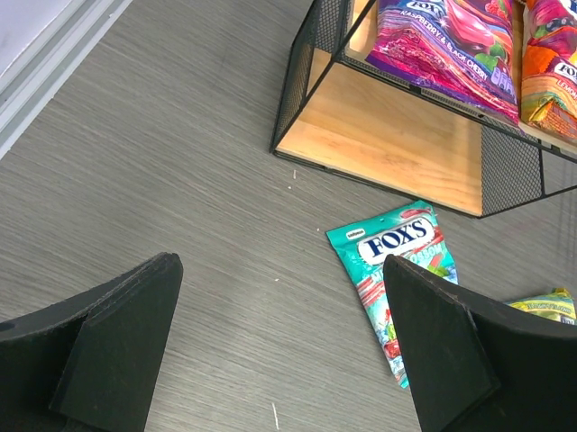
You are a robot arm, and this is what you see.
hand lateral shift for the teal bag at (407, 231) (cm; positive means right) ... +13.5
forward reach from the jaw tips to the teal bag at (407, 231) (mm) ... 155
